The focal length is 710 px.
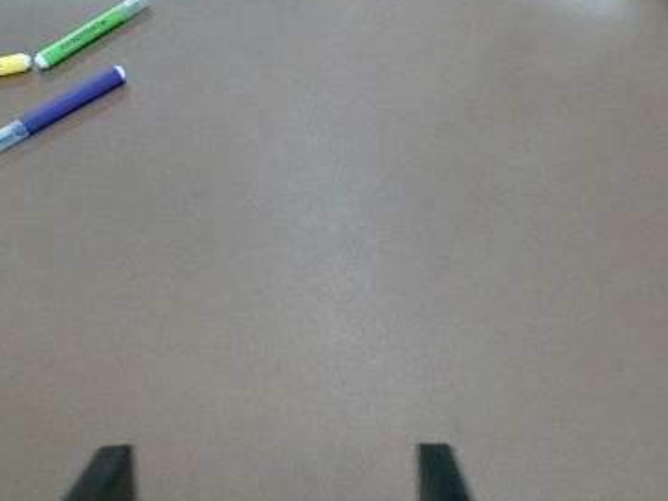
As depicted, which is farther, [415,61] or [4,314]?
[415,61]

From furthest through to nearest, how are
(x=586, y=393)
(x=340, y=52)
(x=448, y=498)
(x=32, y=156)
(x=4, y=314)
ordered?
(x=340, y=52) > (x=32, y=156) > (x=4, y=314) > (x=586, y=393) > (x=448, y=498)

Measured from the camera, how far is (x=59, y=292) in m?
0.44

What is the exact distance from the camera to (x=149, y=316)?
1.382 ft

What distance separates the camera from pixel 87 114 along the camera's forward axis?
22.59 inches

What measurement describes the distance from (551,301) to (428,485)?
0.895 ft

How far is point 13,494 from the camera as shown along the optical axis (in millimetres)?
354

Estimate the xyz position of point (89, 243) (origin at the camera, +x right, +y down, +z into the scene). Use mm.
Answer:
(-163, -5, 471)

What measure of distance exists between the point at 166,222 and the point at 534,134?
10.28 inches

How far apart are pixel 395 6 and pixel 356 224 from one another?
27.9 centimetres

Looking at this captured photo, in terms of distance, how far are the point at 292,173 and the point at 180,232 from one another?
88 mm

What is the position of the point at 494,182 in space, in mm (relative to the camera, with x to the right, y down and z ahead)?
(105, -45, 466)

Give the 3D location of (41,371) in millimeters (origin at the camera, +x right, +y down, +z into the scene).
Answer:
(-166, 68, 403)

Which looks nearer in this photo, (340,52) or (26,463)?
(26,463)

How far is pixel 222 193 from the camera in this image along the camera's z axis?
0.49 metres

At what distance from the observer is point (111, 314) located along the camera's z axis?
1.397 feet

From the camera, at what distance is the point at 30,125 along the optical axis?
0.56m

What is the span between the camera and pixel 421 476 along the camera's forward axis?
0.17 metres

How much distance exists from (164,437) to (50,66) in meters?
0.41

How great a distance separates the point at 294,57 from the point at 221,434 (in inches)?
13.71

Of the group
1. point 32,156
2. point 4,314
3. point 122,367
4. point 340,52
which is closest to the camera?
point 122,367

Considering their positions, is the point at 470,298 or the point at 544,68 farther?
the point at 544,68

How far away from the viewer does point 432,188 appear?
47.0 centimetres
